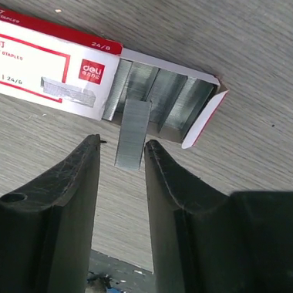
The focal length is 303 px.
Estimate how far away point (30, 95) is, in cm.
14.3
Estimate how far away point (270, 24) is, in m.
0.120
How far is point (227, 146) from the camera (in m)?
0.164
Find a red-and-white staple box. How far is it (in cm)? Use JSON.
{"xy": [37, 66], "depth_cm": 13.3}
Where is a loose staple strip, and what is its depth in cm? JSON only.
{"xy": [133, 131], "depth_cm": 14.3}
